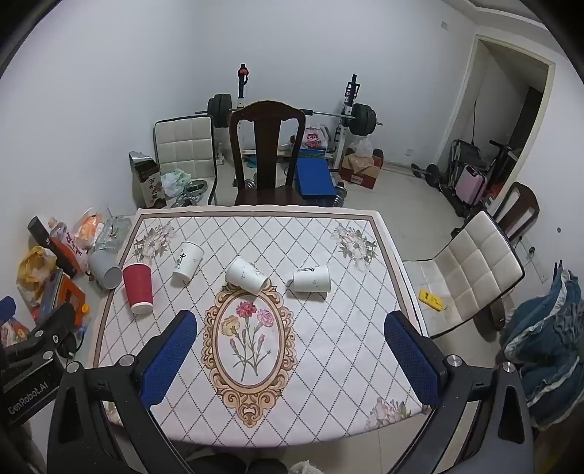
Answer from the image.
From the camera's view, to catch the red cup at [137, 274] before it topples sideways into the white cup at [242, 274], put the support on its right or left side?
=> right
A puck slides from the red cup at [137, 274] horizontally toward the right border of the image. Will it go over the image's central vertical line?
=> yes
